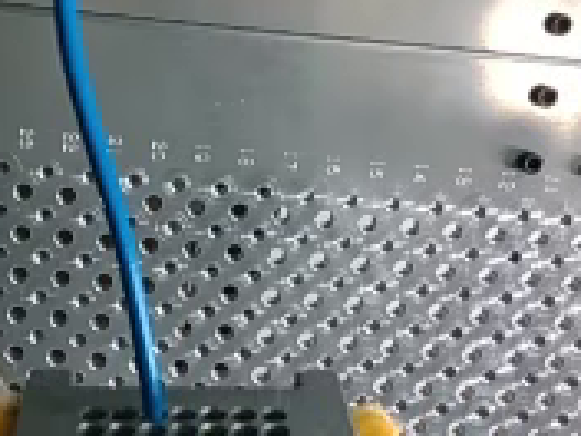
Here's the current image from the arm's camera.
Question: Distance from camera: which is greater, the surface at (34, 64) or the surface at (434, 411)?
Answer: The surface at (434, 411)

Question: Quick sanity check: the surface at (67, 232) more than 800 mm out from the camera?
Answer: Nope

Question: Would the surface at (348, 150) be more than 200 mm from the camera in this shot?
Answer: Yep

